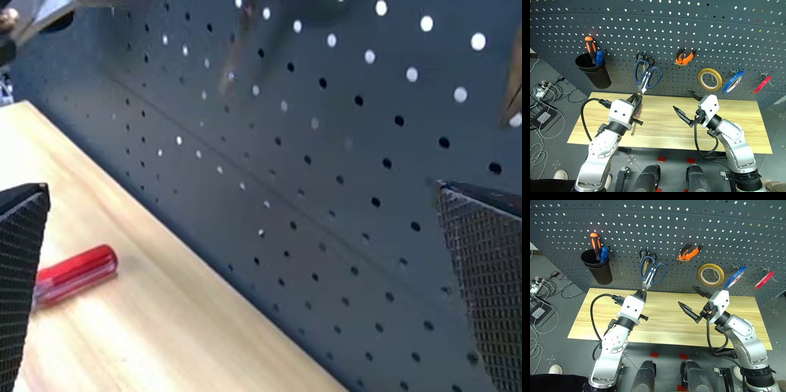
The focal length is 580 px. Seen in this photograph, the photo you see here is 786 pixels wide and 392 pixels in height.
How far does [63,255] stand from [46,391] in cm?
12.3

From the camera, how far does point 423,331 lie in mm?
305

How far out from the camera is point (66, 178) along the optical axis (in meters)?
0.511

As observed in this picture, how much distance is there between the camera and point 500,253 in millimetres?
92

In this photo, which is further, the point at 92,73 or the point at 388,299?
the point at 92,73

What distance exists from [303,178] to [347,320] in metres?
0.086

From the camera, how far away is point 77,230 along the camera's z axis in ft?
1.492

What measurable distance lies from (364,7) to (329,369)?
0.727 feet

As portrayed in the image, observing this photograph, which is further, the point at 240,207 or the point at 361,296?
the point at 240,207

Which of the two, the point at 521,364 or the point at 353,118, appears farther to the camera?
the point at 353,118

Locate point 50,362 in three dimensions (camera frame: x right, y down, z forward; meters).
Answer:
(-0.130, 0.103, 0.350)

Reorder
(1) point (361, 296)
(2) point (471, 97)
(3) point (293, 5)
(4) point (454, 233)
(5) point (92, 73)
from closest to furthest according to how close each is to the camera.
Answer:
(4) point (454, 233), (2) point (471, 97), (3) point (293, 5), (1) point (361, 296), (5) point (92, 73)

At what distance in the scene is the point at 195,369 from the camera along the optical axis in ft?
1.178

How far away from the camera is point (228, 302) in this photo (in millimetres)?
409

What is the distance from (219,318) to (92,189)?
182mm

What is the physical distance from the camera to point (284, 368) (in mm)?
368

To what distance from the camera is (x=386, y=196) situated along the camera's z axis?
0.946ft

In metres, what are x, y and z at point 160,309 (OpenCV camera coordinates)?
(-0.070, 0.078, 0.397)

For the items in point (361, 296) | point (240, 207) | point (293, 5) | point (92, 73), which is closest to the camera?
point (293, 5)

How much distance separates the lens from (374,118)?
0.275 m

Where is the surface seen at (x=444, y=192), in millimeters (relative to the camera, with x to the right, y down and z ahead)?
(33, -1, 110)

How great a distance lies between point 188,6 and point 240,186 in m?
0.119

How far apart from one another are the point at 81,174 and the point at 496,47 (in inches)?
15.35
